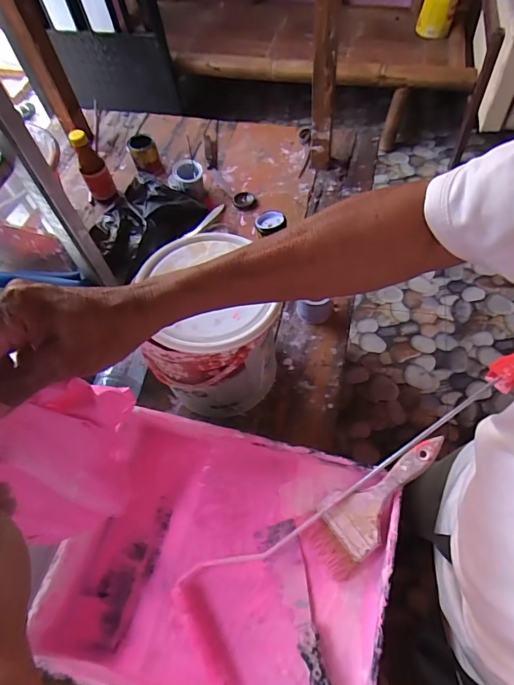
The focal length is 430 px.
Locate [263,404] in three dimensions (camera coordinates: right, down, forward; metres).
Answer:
(0.010, 0.096, 0.657)

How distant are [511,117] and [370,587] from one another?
190.8 centimetres

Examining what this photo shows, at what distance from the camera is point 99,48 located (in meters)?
1.927

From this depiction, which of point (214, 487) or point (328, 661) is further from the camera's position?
point (214, 487)

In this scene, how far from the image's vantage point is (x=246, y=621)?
45.8cm

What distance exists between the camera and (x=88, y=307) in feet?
0.860

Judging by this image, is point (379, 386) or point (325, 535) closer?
point (325, 535)

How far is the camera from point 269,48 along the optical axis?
207.0 centimetres

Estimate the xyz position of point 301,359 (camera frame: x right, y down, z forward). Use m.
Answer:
(0.074, 0.028, 0.693)

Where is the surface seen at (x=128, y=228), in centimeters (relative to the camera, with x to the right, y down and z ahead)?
(-24.5, -21.8, 84.2)

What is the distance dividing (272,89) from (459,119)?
903mm

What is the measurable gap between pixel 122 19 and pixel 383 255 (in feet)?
6.922

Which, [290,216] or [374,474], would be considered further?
[290,216]

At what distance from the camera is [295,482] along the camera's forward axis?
1.723ft

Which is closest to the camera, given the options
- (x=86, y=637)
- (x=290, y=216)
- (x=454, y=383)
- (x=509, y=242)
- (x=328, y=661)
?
(x=509, y=242)

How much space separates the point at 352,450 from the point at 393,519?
92.0 cm

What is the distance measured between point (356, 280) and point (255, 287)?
81 mm

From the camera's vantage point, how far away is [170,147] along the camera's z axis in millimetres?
1001

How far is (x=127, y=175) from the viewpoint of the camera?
95.2 centimetres

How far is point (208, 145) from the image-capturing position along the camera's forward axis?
0.983 m

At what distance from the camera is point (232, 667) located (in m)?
0.436

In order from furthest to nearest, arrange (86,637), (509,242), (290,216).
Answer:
(290,216) > (86,637) > (509,242)

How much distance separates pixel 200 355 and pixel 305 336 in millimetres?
266
